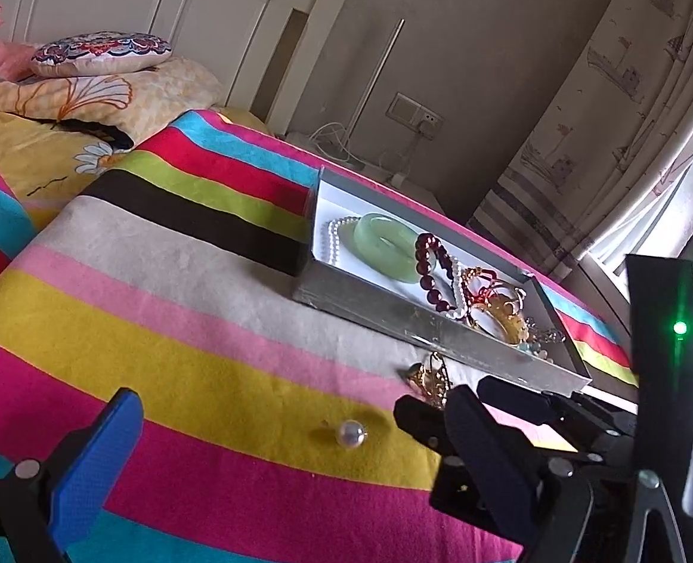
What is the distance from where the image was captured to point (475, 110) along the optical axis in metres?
1.056

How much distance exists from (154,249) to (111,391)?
0.330ft

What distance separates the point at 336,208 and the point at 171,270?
19.4 cm

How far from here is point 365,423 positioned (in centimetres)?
17.8

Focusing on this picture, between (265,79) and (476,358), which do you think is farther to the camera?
(265,79)

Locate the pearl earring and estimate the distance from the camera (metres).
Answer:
[351,433], 0.158 metres

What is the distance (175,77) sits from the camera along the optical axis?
73.7cm

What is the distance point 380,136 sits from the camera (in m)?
1.101

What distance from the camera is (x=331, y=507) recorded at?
0.135 m

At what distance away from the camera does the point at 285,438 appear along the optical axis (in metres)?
0.152

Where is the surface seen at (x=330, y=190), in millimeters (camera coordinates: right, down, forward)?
(-14, -89, 353)

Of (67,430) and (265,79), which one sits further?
(265,79)

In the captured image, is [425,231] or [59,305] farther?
[425,231]

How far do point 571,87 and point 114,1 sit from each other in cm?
137.6

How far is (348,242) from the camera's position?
30.7 cm

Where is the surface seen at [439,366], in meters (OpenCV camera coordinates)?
(0.065, 0.058, 0.243)

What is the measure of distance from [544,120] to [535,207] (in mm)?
259

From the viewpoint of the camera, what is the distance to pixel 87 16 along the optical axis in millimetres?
723

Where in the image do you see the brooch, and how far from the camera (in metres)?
[432,378], 0.227 metres
